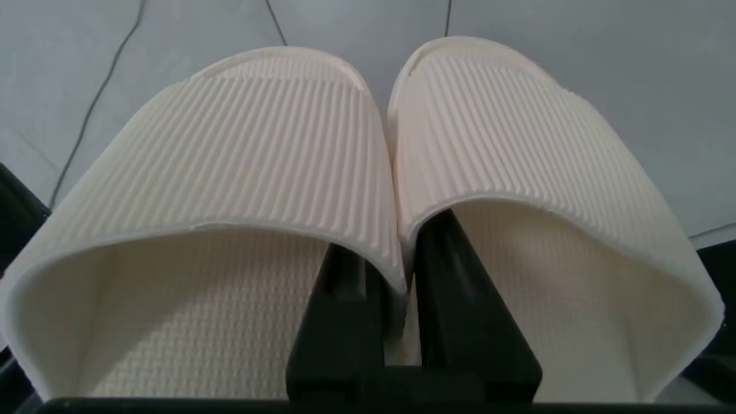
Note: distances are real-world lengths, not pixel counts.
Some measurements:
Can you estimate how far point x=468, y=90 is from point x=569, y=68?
About 0.360 m

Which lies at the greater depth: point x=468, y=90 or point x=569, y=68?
Point x=569, y=68

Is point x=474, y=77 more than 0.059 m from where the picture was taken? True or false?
True

